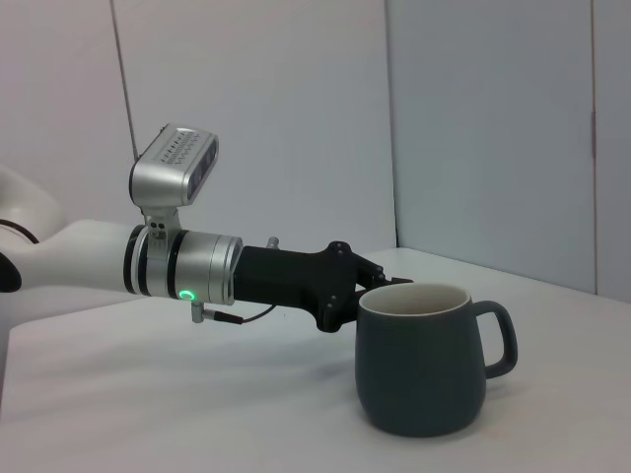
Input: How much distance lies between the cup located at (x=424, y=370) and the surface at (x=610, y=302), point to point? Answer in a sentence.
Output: It's about 13.5 in.
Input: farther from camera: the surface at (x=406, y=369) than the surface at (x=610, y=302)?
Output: nope
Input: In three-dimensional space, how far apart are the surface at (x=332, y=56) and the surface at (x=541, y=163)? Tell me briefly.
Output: 14.1 in
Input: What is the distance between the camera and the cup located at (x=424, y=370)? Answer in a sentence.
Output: It's 15.7 in away.
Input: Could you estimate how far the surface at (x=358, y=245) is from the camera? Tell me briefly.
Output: Maybe 38.4 in.
